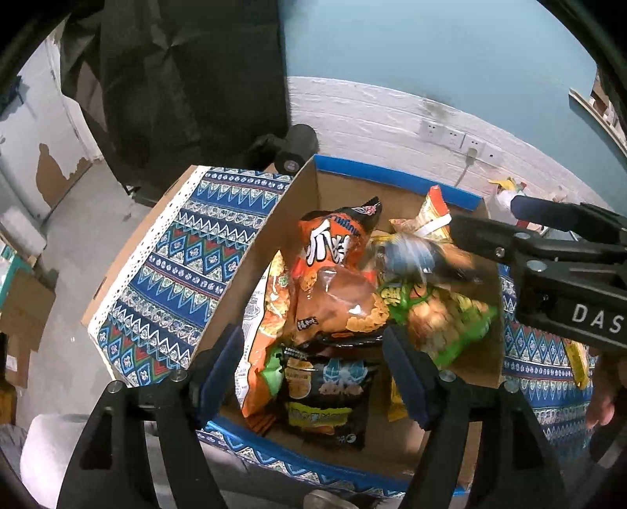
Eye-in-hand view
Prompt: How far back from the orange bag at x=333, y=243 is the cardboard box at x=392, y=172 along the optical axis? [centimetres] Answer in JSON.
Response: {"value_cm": 5.0}

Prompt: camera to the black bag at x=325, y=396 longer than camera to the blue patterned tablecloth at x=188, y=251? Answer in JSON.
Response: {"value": false}

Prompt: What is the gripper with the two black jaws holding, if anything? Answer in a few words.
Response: Nothing, its jaws are apart

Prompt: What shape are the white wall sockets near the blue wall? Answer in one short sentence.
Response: The wall sockets are roughly square.

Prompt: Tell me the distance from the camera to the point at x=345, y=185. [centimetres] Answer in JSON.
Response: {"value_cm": 30.6}

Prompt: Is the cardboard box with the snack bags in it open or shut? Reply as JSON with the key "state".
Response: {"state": "open"}

